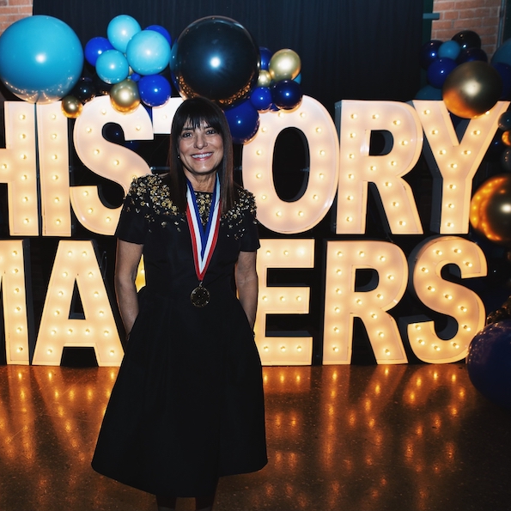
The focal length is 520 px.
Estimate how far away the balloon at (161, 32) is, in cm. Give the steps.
Edge pixels: (146, 27), (171, 44)
Real size ≈ 20.7 cm
Apparent size = √((171 − 146)² + (44 − 27)²) = 30 px
Depth = focal length × real size ÷ apparent size = 520 × 20.7 ÷ 30 = 358.8 cm
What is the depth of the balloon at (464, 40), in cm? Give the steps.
Edge pixels: (451, 39), (480, 38)
Real size ≈ 21.8 cm
Apparent size = √((480 − 451)² + (39 − 38)²) = 29 px
Depth = focal length × real size ÷ apparent size = 520 × 21.8 ÷ 29 = 390.9 cm
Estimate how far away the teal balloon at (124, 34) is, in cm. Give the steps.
Edge pixels: (133, 17), (112, 46)
Real size ≈ 24.2 cm
Apparent size = √((133 − 112)² + (46 − 17)²) = 36 px
Depth = focal length × real size ÷ apparent size = 520 × 24.2 ÷ 36 = 349.6 cm
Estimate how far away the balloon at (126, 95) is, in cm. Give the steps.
Edge pixels: (124, 79), (124, 113)
Real size ≈ 22.8 cm
Apparent size = 113 − 79 = 34 px
Depth = focal length × real size ÷ apparent size = 520 × 22.8 ÷ 34 = 348.7 cm
